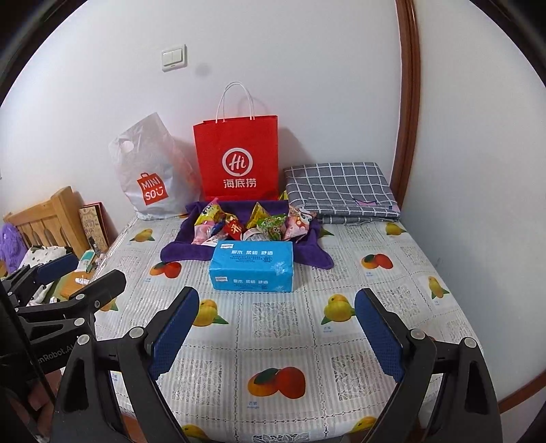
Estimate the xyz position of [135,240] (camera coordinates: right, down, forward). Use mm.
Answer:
(-414, 23, 512)

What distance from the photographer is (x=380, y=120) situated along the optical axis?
0.610m

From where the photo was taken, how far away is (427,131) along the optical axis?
1.681 ft

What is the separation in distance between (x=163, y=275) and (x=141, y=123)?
1.267 ft

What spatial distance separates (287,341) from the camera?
0.304 m

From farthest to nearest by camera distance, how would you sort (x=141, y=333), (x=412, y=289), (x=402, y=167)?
(x=402, y=167) → (x=412, y=289) → (x=141, y=333)

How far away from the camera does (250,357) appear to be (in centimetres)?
28.1

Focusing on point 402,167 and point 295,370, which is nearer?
point 295,370

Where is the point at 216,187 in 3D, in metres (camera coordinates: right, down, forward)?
(-0.181, -0.133, 0.595)

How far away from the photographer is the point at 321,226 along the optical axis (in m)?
0.561

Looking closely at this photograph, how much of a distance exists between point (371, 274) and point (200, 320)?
357 millimetres

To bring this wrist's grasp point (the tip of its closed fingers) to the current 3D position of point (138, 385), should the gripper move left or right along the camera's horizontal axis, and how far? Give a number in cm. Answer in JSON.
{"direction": "left", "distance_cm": 4.6}

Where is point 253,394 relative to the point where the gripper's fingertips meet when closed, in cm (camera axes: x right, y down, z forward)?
(-3.6, 19.4, 10.3)

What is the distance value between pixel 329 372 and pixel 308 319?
10.5 cm

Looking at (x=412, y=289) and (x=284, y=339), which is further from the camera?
(x=412, y=289)

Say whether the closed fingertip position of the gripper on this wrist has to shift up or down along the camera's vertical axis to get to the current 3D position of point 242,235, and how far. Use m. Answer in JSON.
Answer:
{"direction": "up", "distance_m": 0.029}

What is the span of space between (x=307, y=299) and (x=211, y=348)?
0.194 meters

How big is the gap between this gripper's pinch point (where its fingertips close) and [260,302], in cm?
26.3

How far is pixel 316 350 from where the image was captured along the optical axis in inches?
11.41

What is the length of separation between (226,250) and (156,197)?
0.335 m

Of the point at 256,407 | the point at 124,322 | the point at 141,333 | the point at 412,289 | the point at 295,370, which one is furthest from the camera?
the point at 412,289

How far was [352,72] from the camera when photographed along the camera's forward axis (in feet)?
1.680

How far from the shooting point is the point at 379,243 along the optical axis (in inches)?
19.83

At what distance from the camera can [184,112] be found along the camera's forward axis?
56.1cm

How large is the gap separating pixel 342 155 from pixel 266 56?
43.0 cm

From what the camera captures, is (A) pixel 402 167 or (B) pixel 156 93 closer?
(B) pixel 156 93

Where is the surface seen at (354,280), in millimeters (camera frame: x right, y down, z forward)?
(160, 100, 409)
